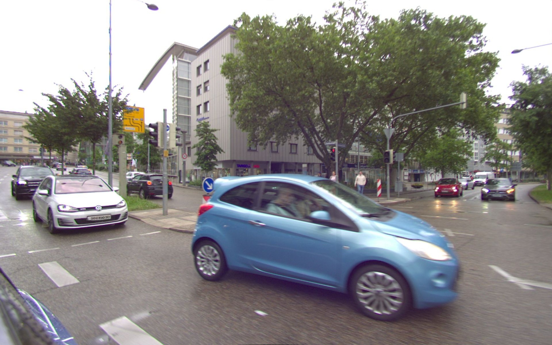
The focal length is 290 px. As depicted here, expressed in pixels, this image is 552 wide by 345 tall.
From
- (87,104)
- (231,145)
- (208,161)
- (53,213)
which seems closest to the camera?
(53,213)

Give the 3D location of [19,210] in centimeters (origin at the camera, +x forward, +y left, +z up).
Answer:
(1150, 1011, -150)

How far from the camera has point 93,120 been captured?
1632 cm

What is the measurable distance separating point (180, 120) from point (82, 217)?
169 feet

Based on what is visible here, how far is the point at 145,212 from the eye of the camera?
10.4m

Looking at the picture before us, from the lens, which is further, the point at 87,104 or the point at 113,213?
the point at 87,104

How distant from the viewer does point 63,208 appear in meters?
7.24

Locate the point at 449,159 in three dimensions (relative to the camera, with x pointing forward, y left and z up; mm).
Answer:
(51637, -32077, 2172)

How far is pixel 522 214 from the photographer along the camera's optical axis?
11.0 m

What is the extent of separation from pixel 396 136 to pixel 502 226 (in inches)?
1088

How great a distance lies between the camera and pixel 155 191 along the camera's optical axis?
50.1ft

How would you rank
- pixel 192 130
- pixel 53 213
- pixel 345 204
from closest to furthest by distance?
pixel 345 204
pixel 53 213
pixel 192 130

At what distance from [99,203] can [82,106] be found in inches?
444

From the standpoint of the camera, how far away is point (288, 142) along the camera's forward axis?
37.7 meters

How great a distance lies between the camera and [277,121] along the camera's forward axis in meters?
30.2

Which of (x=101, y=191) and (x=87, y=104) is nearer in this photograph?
(x=101, y=191)

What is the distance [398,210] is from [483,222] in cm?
727

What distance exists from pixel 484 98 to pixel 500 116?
3.38m

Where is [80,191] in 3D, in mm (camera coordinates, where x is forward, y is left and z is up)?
(7954, 5288, -552)

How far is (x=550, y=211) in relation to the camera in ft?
38.1

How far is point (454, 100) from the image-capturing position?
65.7ft

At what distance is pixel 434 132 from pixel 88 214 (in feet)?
114

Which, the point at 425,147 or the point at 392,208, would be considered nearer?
the point at 392,208
